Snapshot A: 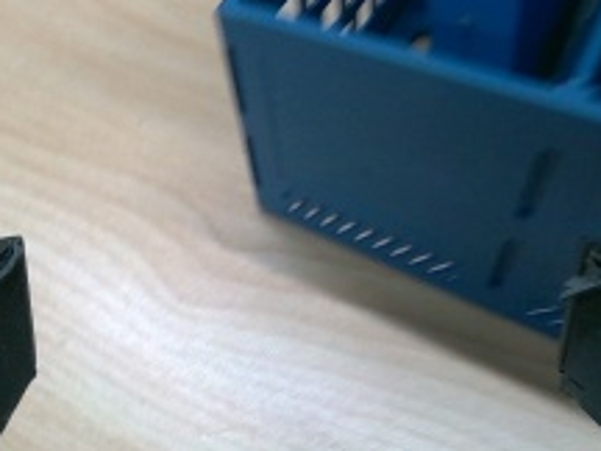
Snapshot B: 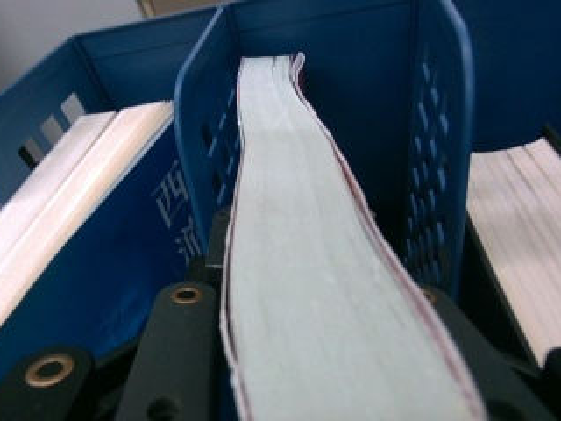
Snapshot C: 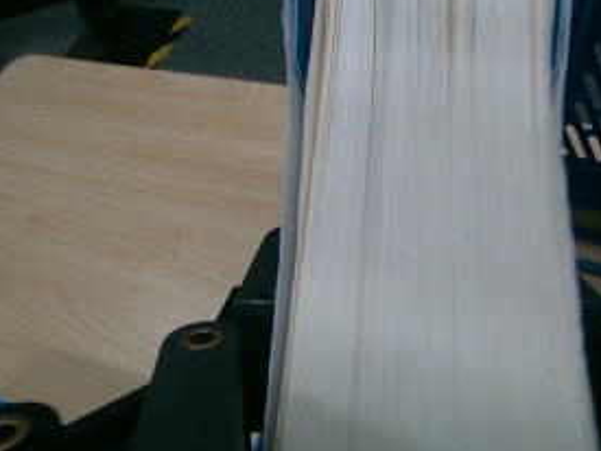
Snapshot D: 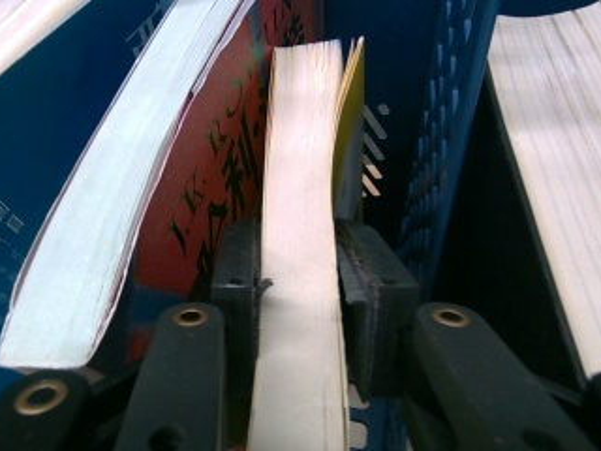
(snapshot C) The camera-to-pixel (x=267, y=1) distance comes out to 1525 mm.
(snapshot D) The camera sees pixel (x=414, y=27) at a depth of 195 mm.
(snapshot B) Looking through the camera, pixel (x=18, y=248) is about 120 mm away.
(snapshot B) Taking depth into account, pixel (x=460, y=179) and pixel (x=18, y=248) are 140 mm apart.
